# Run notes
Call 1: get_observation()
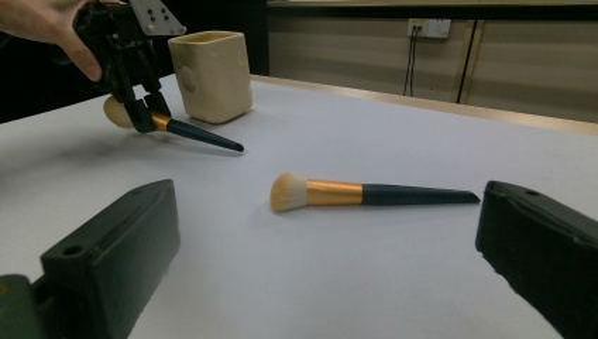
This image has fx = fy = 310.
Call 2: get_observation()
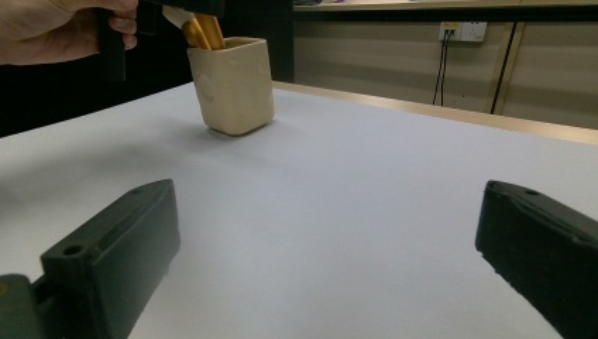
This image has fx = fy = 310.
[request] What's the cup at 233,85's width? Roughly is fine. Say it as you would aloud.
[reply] Ten centimetres.
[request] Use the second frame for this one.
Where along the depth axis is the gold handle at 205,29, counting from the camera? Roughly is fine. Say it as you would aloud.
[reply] Thirty-seven centimetres.
